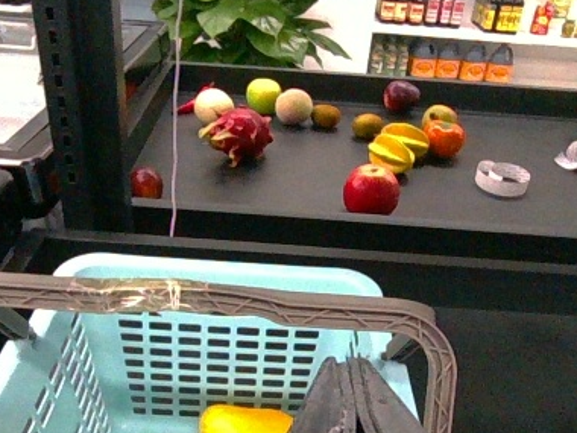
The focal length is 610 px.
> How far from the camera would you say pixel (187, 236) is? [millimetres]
916 millimetres
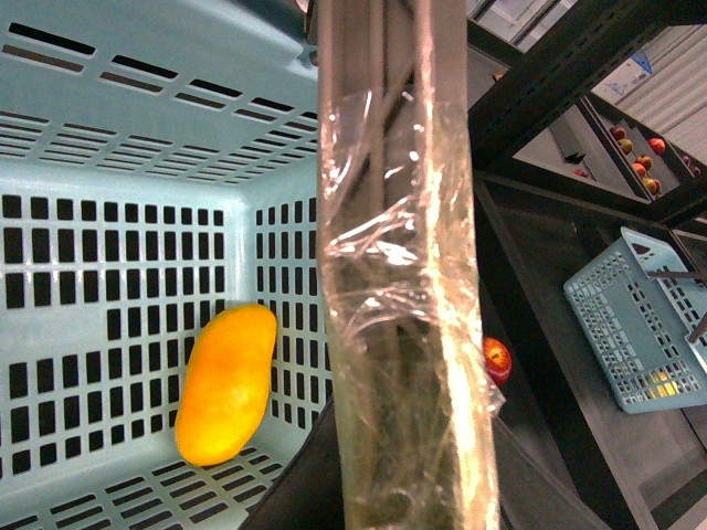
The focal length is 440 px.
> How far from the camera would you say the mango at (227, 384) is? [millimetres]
301 millimetres
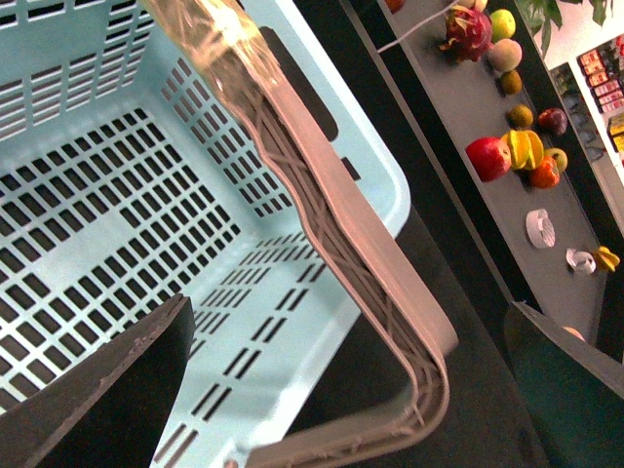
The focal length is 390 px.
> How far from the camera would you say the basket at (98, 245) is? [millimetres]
353 millimetres
